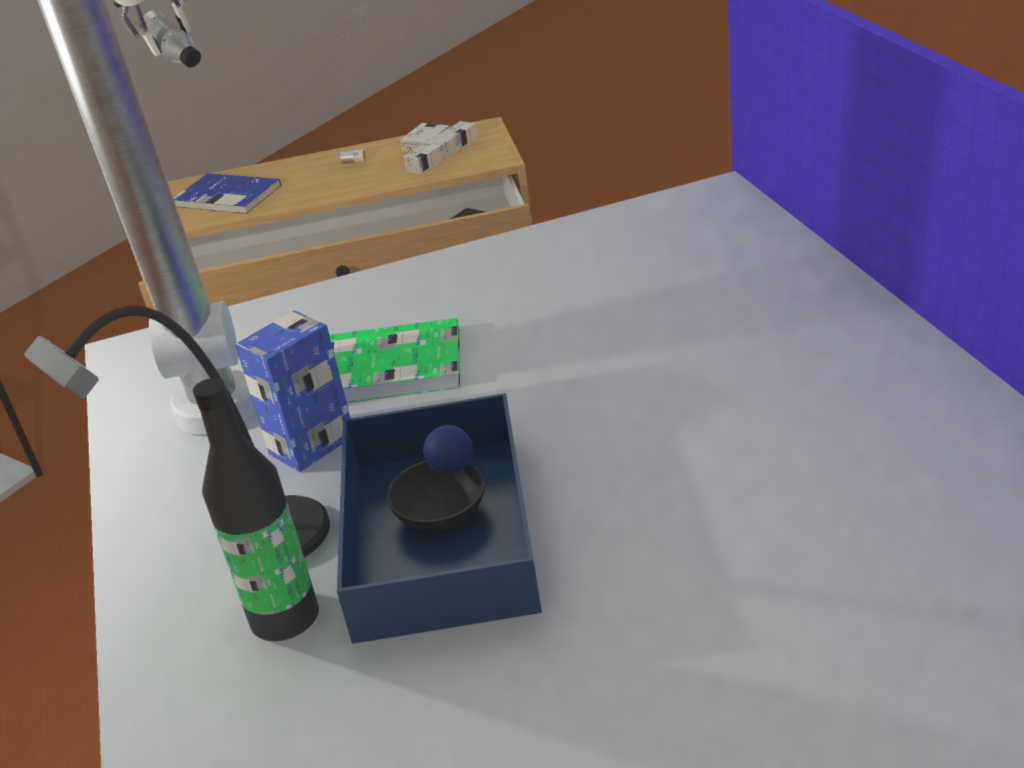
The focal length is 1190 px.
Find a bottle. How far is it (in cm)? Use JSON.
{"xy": [172, 39], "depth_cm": 181.5}
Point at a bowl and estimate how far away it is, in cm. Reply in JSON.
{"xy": [435, 496], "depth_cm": 140.3}
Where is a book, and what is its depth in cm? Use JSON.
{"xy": [398, 359], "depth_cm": 163.2}
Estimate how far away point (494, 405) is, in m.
1.444
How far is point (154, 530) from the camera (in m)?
1.430
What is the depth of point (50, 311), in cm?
351.9
